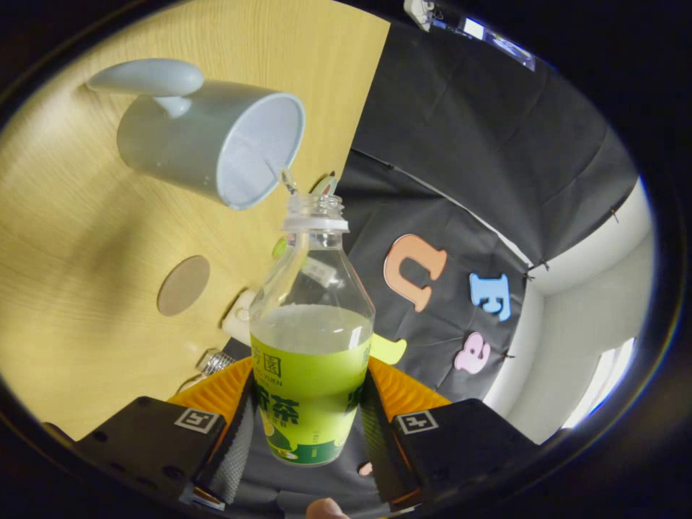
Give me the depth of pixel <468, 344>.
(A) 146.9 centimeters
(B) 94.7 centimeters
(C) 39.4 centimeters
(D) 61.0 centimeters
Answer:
(B)
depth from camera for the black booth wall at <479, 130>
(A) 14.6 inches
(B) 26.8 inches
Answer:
(B)
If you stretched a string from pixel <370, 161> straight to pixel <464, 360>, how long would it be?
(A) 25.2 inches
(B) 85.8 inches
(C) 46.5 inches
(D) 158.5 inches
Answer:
(C)
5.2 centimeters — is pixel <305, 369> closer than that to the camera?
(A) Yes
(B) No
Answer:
(B)
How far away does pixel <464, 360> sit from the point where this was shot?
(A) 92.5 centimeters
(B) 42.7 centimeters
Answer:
(A)
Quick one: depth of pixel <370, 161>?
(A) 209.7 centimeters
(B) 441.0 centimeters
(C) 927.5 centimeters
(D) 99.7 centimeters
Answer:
(D)
